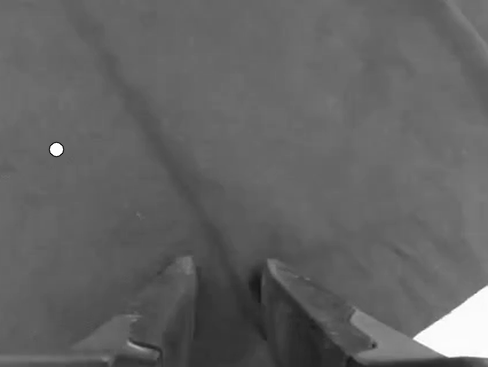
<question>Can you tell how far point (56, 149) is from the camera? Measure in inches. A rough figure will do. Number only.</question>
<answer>5</answer>
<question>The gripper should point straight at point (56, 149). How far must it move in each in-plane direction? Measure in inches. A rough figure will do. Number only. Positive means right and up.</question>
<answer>-2, +1</answer>
